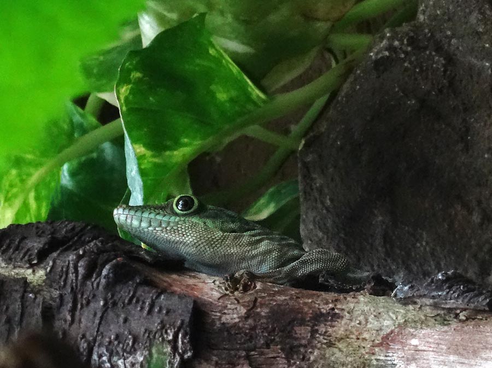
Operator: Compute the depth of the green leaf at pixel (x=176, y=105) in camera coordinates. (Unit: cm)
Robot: 19.6
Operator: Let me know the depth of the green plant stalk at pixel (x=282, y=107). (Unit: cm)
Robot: 21.6
